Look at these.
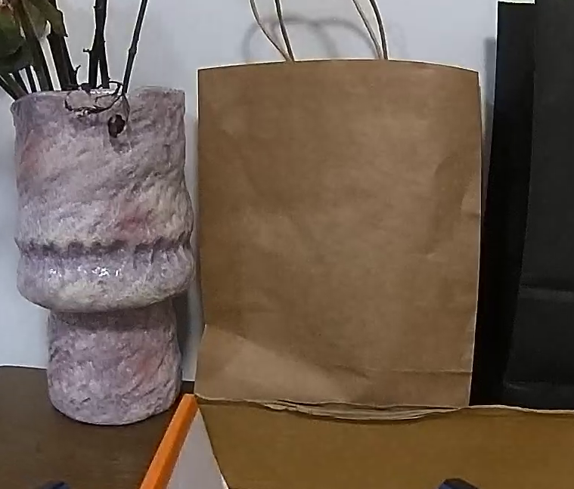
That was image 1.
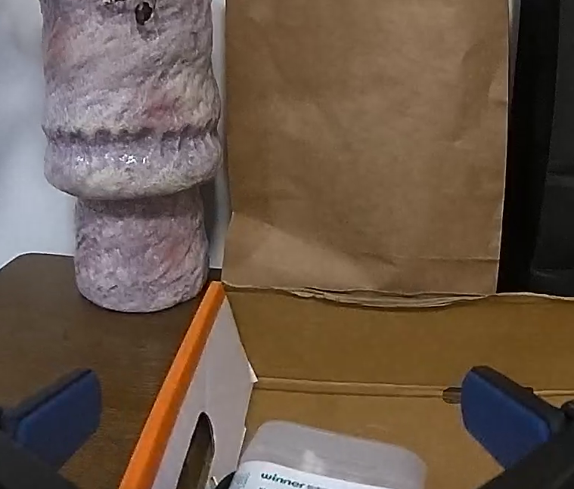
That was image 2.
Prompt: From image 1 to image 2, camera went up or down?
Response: Down

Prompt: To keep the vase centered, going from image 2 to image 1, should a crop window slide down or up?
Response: Down

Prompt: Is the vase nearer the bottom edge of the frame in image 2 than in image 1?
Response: No

